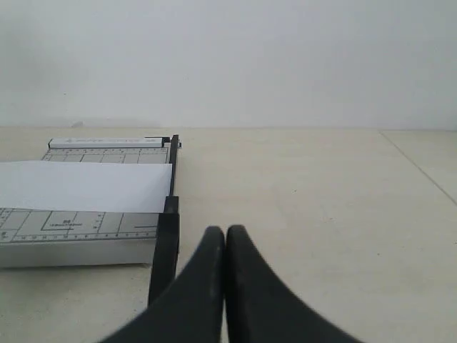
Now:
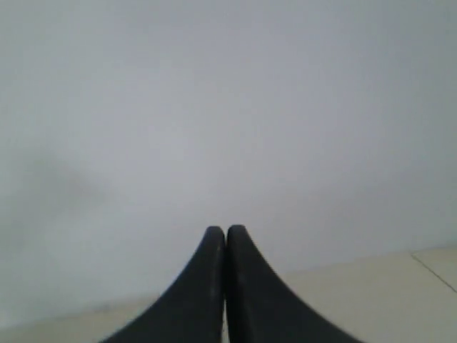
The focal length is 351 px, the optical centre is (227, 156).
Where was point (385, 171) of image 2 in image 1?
[384, 28]
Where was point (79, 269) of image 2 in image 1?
[47, 54]
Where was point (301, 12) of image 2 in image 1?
out of view
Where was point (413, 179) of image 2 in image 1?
[406, 44]
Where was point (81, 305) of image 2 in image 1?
[45, 95]
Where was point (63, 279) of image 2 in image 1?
[29, 62]
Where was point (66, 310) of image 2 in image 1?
[29, 96]
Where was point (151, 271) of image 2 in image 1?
[123, 78]
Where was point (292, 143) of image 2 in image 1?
out of view
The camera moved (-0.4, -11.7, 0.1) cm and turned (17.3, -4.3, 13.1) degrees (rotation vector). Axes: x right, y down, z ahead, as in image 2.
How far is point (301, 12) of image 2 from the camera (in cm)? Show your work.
Match in image 1: out of view, so can't triangulate
Estimated depth ≈ 53.5 cm
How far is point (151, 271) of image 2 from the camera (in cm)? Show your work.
Match in image 1: (123, 78)
Lens distortion: small
Without the rotation = (123, 78) rotated by (-17.3, 4.3, -13.1) degrees = (150, 207)
Disparity in y = 207 - 271 = -64 px
Pixels from centre = 207 - 156 = 51 px
Depth = (focal length * move down - pixels from centre * move ahead) / disparity = (351 * (-11.7) - 51 * 0.1) / (-64) = (-4106.7 - 5.1) / (-64) = -4111.8 / (-64) = 64.2 cm
